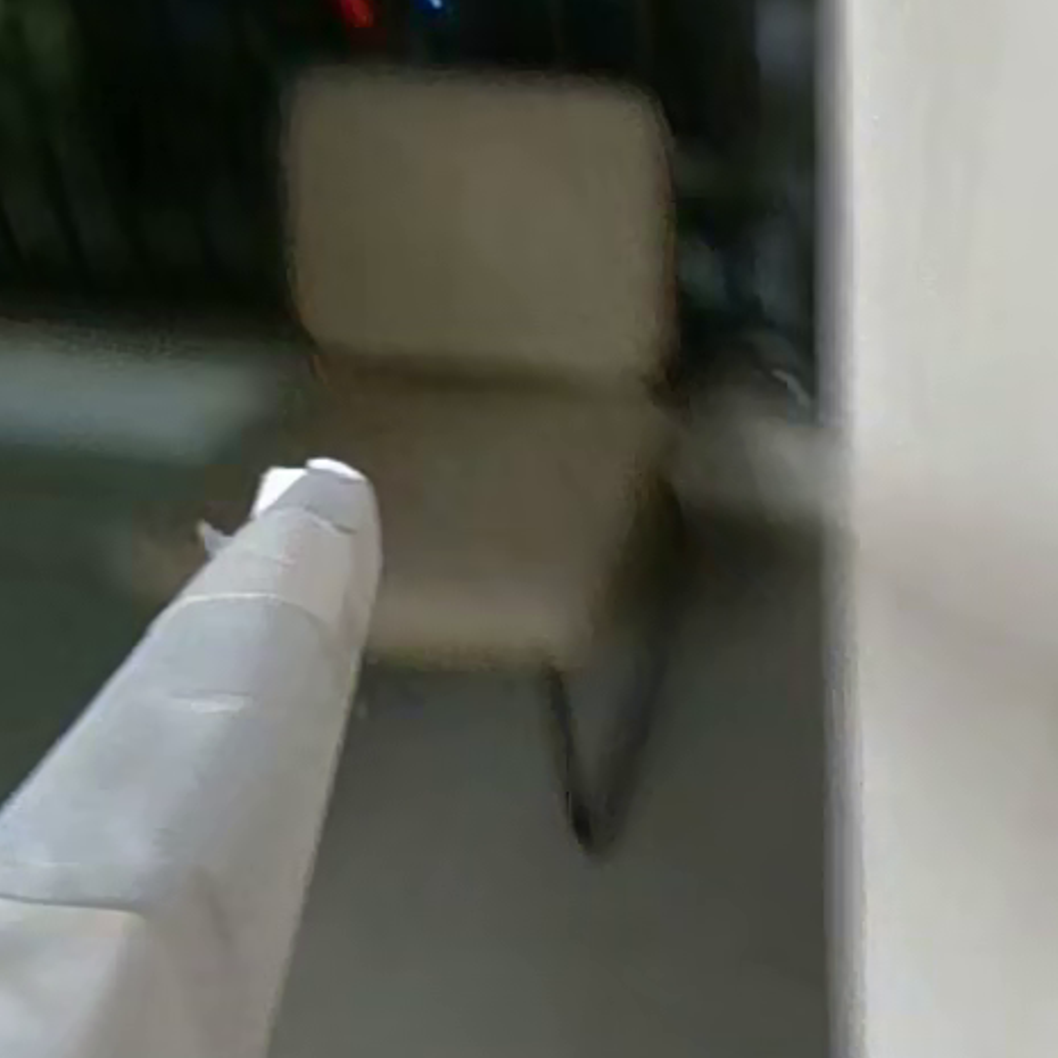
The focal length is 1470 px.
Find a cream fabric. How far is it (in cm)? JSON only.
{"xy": [476, 178], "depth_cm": 199.6}
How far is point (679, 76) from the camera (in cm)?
214.3
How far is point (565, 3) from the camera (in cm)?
210.6
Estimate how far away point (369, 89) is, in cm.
196.7
